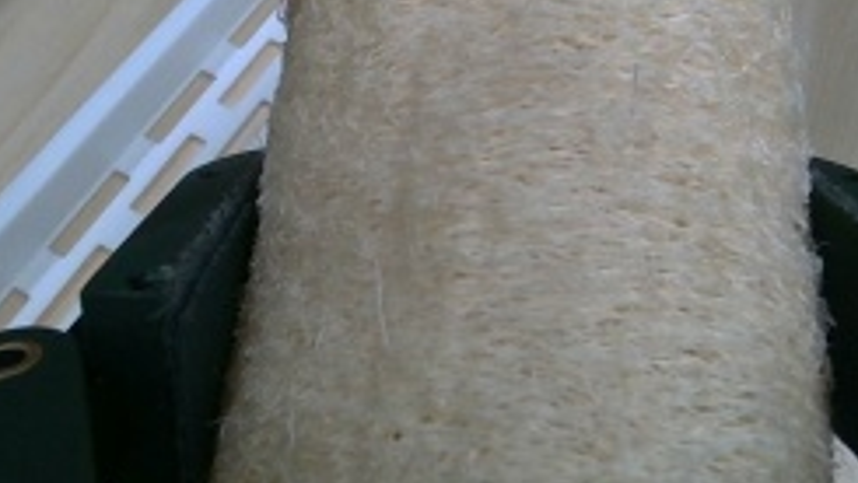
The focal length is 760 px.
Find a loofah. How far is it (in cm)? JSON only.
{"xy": [534, 225], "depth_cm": 5.5}
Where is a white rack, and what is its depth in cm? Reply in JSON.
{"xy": [131, 127], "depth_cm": 17.3}
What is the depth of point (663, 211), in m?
0.06
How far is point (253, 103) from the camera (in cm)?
18.2
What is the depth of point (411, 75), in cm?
6.1
